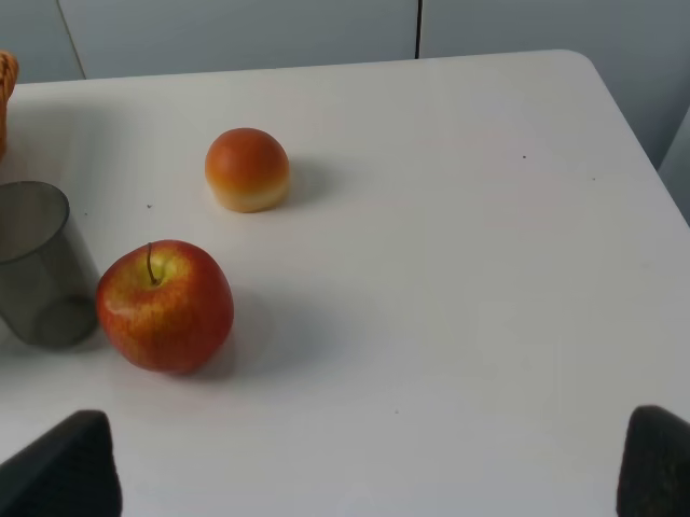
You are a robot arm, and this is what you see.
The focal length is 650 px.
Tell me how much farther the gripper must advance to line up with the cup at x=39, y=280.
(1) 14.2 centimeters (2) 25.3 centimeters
(2)

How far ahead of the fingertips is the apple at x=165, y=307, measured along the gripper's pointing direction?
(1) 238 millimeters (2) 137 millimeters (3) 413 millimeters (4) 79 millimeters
(1)

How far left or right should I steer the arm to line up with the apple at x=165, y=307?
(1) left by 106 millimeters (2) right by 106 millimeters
(1)

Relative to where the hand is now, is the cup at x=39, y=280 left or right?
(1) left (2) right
(1)

